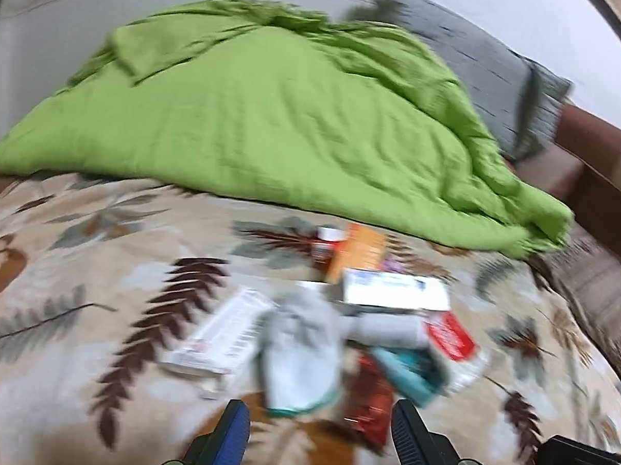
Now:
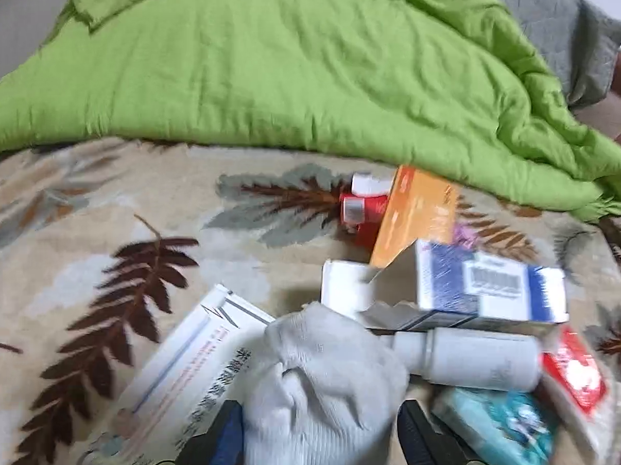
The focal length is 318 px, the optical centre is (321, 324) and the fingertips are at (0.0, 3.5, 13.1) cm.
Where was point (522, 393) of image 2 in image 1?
[413, 349]
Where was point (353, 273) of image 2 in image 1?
[317, 287]
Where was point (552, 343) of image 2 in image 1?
[435, 321]
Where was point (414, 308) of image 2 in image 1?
[346, 303]
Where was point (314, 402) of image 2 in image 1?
[304, 334]
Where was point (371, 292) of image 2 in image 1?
[327, 298]
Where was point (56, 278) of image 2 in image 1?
[134, 271]
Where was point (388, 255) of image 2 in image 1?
[338, 277]
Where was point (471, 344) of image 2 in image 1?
[383, 322]
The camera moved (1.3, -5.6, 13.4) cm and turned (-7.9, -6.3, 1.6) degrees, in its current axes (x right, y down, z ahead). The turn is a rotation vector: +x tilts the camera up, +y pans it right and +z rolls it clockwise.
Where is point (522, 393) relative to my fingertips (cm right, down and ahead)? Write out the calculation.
In image 1: (413, 349)
Lens distortion: too large to triangulate
Depth by eye ≈ 15.3 cm
Right of the camera ≈ 11.6 cm
Down from the camera ≈ 4.0 cm
From the fingertips = (right, down, depth) - fingertips = (11.6, 4.0, 15.3) - (0.0, 3.5, 13.1) = (11.6, 0.5, 2.2) cm
Between the fingers? no
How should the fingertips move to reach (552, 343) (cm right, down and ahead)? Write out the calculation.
In image 1: (435, 321)
Lens distortion: too large to triangulate
Depth by eye ≈ 14.8 cm
Right of the camera ≈ 13.4 cm
Down from the camera ≈ 1.1 cm
From the fingertips = (right, down, depth) - fingertips = (13.4, 1.1, 14.8) - (0.0, 3.5, 13.1) = (13.4, -2.4, 1.7) cm
Between the fingers? no
